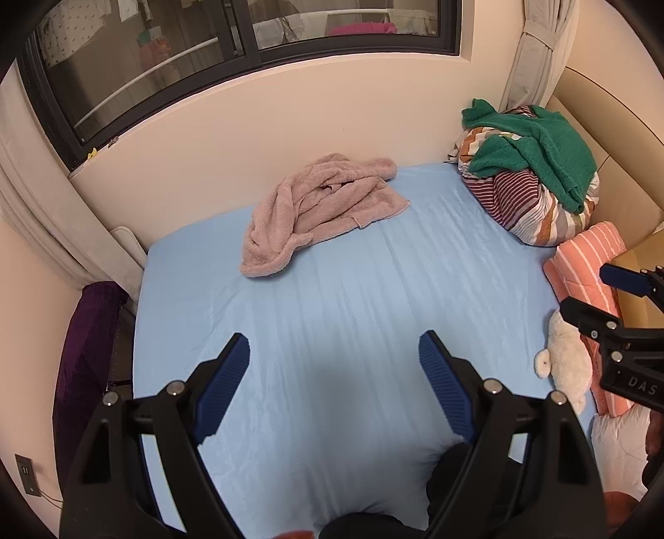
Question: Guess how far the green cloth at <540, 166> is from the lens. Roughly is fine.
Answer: About 57 centimeters.

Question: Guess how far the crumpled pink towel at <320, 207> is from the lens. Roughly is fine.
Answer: About 78 centimeters.

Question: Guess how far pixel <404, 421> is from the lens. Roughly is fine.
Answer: About 50 centimeters.

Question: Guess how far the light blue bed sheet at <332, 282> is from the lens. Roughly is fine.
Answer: About 72 centimeters.

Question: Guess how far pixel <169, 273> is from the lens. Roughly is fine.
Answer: About 81 centimeters.

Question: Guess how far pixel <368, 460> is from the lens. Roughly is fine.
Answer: About 46 centimeters.

